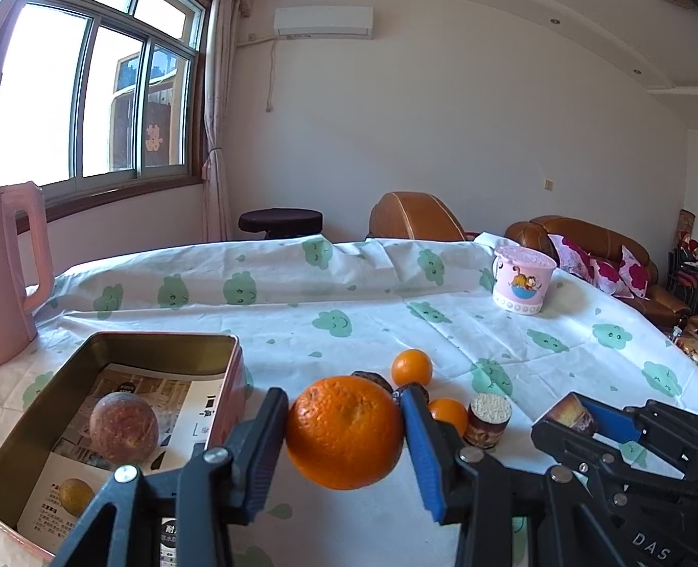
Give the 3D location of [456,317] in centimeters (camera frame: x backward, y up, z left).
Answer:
(-39.4, -4.4, -14.2)

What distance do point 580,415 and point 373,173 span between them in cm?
249.9

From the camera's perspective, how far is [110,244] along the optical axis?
118.8 centimetres

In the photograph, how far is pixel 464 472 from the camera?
0.223 ft

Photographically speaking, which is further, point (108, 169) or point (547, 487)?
point (108, 169)

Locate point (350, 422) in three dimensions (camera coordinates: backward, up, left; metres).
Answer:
(-0.098, -0.047, -0.001)

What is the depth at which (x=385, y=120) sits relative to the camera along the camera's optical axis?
227.6 cm

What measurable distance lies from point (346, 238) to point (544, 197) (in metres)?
1.898

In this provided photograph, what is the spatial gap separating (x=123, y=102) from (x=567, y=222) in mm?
3399

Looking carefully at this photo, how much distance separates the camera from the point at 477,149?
2329mm

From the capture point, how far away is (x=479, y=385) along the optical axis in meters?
0.259

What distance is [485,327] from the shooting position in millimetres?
373

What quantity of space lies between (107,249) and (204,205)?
3.550ft

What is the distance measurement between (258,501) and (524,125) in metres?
3.063

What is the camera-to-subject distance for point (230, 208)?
2.458 meters

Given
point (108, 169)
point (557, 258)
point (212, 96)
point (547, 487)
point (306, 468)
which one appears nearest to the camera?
point (547, 487)

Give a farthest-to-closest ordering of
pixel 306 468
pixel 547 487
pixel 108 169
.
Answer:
pixel 108 169 > pixel 306 468 > pixel 547 487

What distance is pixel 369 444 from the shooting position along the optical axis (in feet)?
0.307

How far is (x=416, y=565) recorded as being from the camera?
109mm

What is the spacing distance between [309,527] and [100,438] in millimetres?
136

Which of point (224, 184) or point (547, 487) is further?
point (224, 184)

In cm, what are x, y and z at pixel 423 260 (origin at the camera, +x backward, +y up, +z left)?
(-48.2, 3.7, -11.7)
